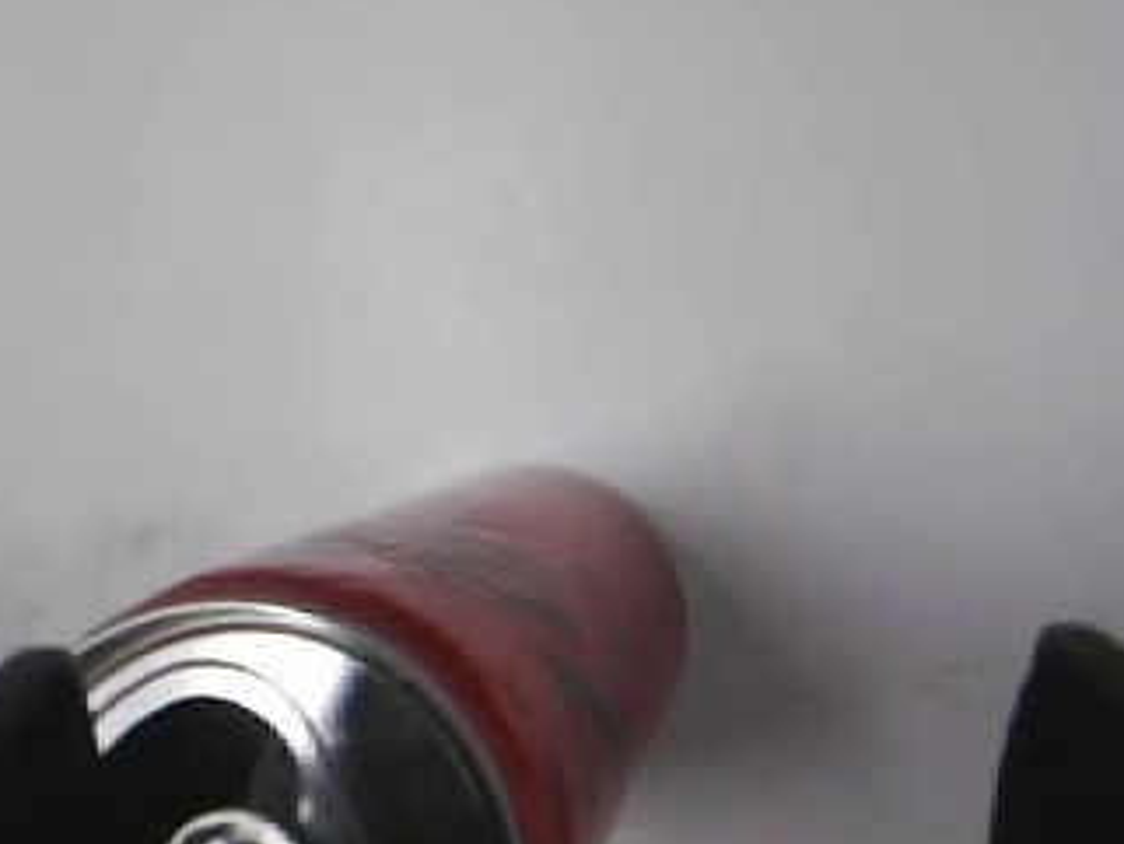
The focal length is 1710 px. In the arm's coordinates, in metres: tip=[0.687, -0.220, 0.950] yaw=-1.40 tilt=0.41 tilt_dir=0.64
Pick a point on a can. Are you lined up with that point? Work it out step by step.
Can: at (362, 821)
Spot straight below the gripper: (603, 709)
Error right in the picture ≈ -0.015 m
Error up in the picture ≈ -0.006 m
Picture right, in the arm's axes = (cos(yaw), sin(yaw)) = (cos(-1.40), sin(-1.40)) = (0.170, -0.985)
Picture up, in the arm's axes = (-sin(yaw), cos(yaw)) = (0.985, 0.170)
Move = error right × picture right + error up × picture up = -0.015 × (0.170, -0.985) + (-0.006) × (0.985, 0.170) = (-0.008, 0.014) m
New position = tip + move = (0.687, -0.220) + (-0.008, 0.014) = (0.679, -0.206) m
Length of the move = √((-0.008)² + 0.014²) = 0.016 m
Lined up (within 0.02 m)? 0.016 < 0.02, so yes
